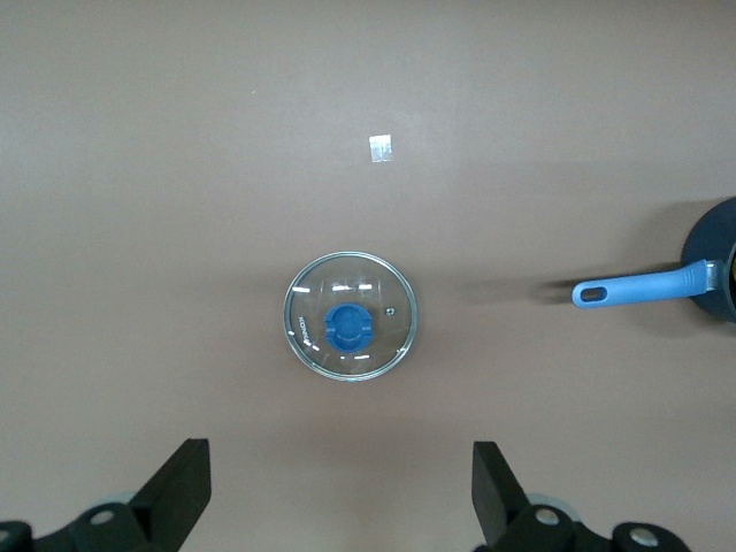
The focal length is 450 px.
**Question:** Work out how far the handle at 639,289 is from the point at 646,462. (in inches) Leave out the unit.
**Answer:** 11.8

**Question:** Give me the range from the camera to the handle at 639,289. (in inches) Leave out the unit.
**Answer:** 18.4

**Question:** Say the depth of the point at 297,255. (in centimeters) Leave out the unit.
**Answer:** 56.0

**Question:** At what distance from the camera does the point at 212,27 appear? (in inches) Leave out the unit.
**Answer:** 20.0

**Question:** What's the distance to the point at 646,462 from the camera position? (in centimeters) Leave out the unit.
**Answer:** 61.2

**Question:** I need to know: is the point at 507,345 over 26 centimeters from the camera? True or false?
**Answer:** True

